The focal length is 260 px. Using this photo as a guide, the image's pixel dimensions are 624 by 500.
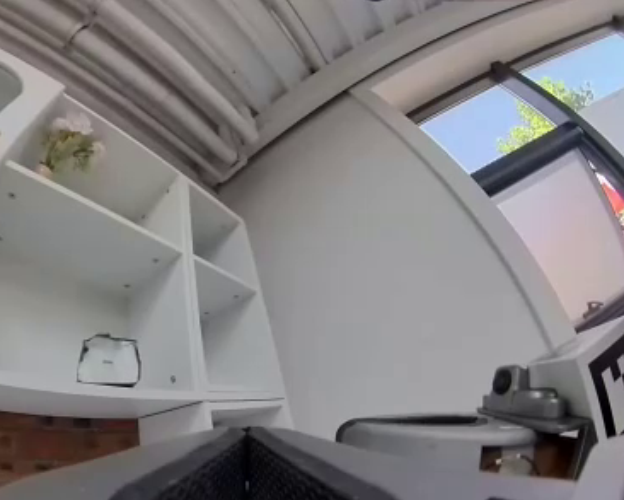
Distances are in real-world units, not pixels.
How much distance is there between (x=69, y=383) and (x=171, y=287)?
320 millimetres

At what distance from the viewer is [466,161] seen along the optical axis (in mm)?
1425

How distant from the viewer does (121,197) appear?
0.658m

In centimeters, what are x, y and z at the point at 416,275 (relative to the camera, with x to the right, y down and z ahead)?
(37.7, 8.4, 93.1)

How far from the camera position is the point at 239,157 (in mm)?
1454

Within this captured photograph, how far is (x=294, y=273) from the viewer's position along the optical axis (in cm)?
114.2

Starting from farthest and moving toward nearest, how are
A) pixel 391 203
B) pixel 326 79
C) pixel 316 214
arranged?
1. pixel 326 79
2. pixel 316 214
3. pixel 391 203

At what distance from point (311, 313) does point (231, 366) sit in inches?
16.66

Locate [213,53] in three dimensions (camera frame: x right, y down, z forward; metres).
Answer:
(-0.498, -1.177, 1.291)

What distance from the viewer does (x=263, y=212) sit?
1412 mm

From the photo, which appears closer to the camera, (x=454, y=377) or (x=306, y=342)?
(x=454, y=377)

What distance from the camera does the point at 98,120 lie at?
0.482 meters

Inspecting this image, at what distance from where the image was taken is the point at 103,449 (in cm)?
34.0

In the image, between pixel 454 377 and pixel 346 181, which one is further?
pixel 346 181

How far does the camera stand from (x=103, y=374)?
0.237m

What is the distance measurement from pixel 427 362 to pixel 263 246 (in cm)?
88.7

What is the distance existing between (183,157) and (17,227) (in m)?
1.231

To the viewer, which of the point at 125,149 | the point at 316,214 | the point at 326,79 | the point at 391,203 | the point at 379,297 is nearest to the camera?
the point at 125,149

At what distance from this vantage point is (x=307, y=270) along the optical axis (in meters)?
1.121

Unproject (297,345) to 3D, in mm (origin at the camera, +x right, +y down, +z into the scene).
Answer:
(-48, 375, 974)

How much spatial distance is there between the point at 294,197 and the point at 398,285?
70.8 cm

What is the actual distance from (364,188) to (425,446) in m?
1.173

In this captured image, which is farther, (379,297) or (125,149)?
(379,297)
